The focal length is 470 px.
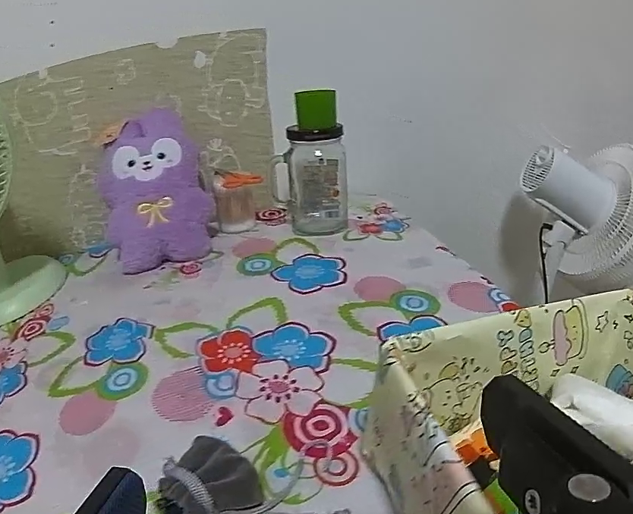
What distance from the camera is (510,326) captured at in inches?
9.96

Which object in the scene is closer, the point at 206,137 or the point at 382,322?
the point at 382,322

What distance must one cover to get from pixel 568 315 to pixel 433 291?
0.220 m

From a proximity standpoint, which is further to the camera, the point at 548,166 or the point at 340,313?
the point at 548,166

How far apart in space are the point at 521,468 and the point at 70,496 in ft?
1.013

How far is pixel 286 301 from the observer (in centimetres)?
48.0

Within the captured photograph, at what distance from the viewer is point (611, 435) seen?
7.73 inches

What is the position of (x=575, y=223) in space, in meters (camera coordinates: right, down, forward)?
(0.448, -0.075, 0.729)

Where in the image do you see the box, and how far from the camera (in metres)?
(409, 441), 0.198 metres

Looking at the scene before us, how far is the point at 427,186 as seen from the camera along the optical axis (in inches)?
32.25

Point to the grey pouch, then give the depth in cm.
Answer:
[212,487], 23.4 cm

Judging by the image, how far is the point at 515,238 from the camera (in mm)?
926

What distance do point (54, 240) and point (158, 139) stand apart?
241mm

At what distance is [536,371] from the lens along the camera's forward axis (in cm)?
27.1

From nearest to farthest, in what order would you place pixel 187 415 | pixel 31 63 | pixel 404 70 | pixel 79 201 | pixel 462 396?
pixel 462 396
pixel 187 415
pixel 31 63
pixel 79 201
pixel 404 70

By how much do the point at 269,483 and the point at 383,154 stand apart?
1.998ft

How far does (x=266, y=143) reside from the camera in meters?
0.709

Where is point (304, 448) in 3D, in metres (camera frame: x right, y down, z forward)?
(-0.008, 0.128, 0.296)

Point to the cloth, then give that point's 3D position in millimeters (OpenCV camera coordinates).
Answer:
(250,282), at (-74, 28, 521)

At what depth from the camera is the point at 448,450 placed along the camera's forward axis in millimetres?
168
